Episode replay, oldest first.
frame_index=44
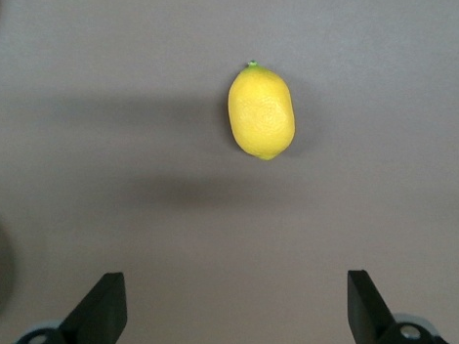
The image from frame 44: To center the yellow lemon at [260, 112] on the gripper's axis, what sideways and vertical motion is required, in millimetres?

right 11 and up 62

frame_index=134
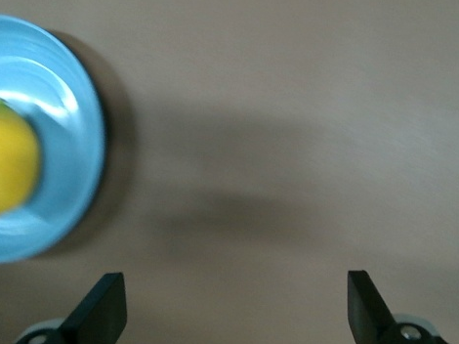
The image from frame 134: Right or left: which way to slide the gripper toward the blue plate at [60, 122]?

left

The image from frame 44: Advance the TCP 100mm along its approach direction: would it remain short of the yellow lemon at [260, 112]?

yes

